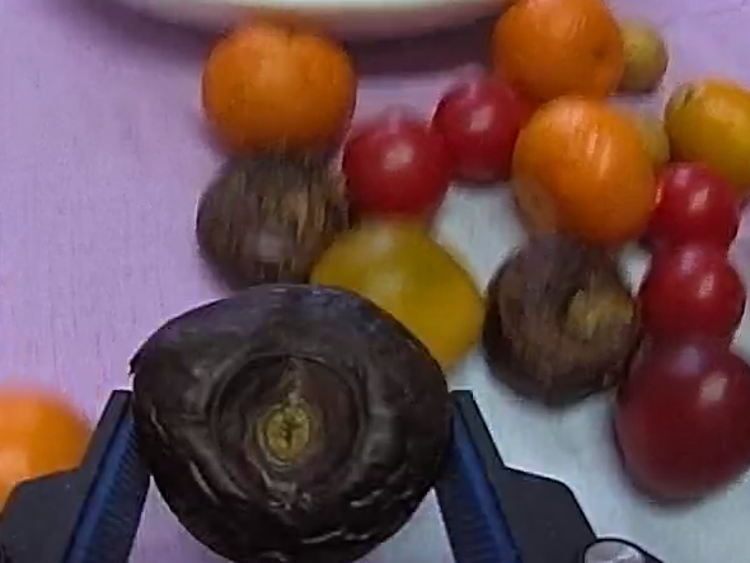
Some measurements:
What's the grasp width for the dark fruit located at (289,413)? about 4.4 cm
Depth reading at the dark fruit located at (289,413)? about 10.5 cm
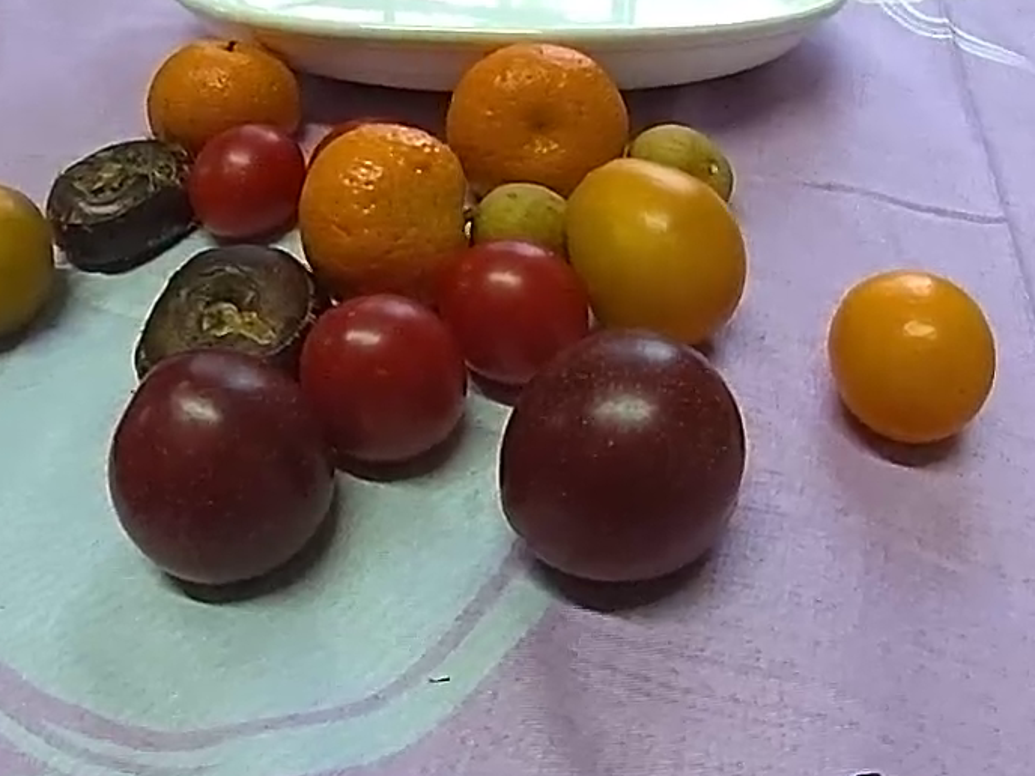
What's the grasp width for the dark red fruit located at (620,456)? about 3.7 cm
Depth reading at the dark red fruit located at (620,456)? about 13.5 cm
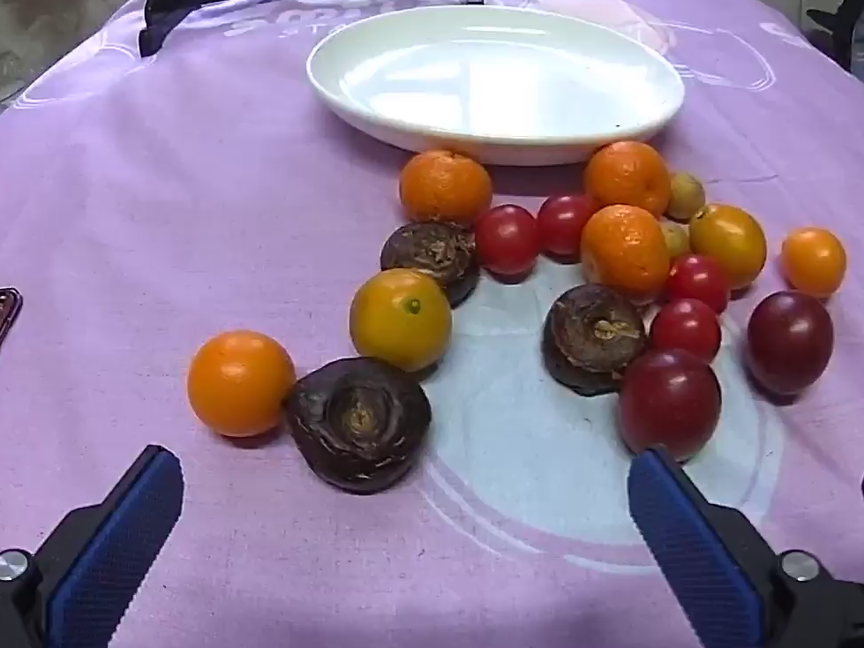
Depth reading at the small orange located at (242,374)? about 17.3 cm
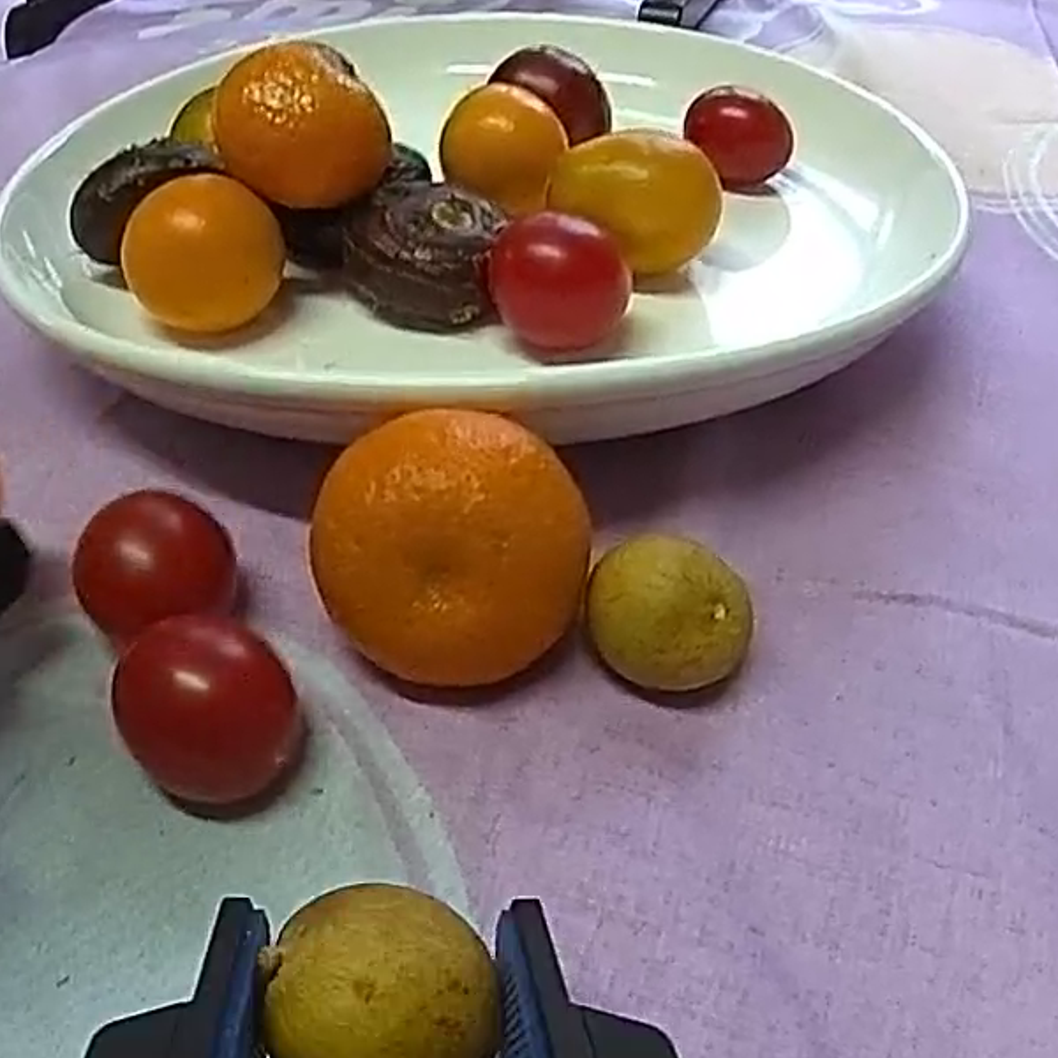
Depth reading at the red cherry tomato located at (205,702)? about 16.1 cm
